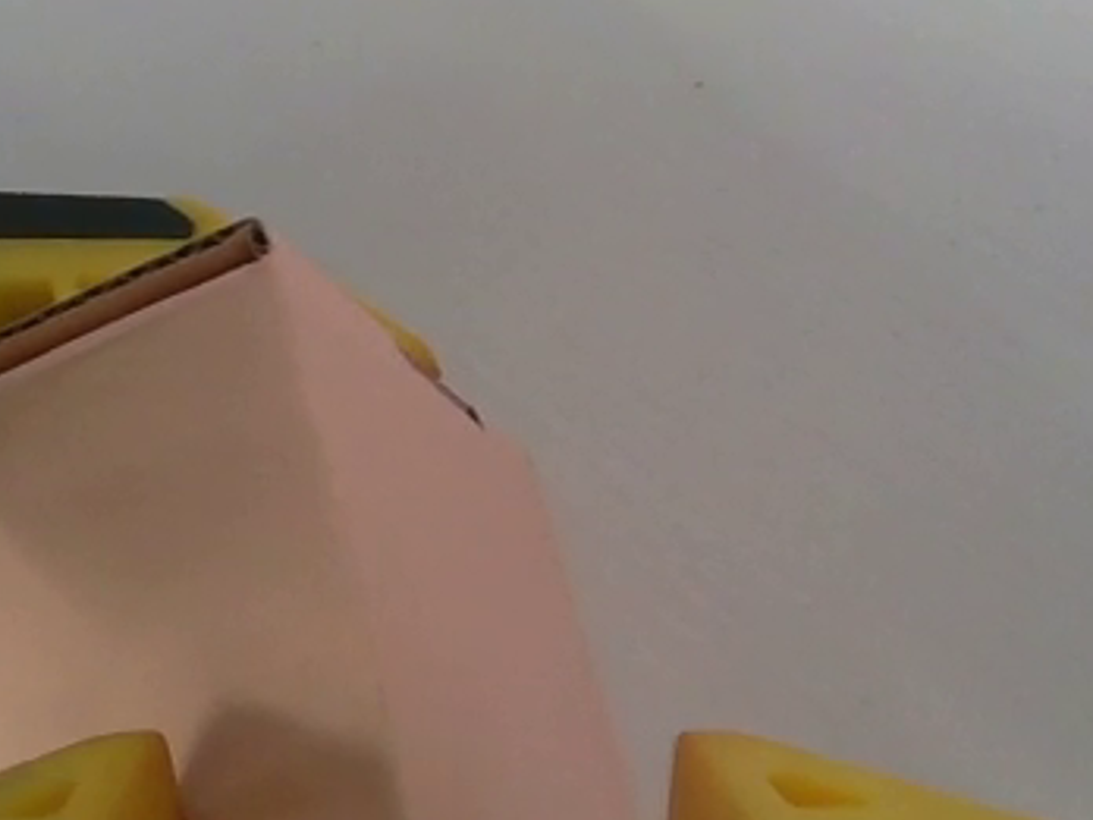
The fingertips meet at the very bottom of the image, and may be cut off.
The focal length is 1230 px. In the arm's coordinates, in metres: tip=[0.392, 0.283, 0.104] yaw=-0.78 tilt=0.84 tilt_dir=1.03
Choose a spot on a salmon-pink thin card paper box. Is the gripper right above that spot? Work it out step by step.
Salmon-pink thin card paper box: pixel (312, 620)
Going straight down, the gripper lands at: (421, 796)
Gap right in the image ≈ -0.005 m
Gap up in the image ≈ 0.012 m
Image right, in the arm's axes = (cos(yaw), sin(yaw)) = (cos(-0.78), sin(-0.78)) = (0.711, -0.703)
Image up, in the arm's axes = (-sin(yaw), cos(yaw)) = (0.703, 0.711)
Move = gap right × image right + gap up × image up = -0.005 × (0.711, -0.703) + 0.012 × (0.703, 0.711) = (0.005, 0.012) m
New position = tip + move = (0.392, 0.283) + (0.005, 0.012) = (0.397, 0.295) m
Length of the move = √(0.005² + 0.012²) = 0.013 m
Lined up (within 0.02 m)? 0.013 < 0.02, so yes
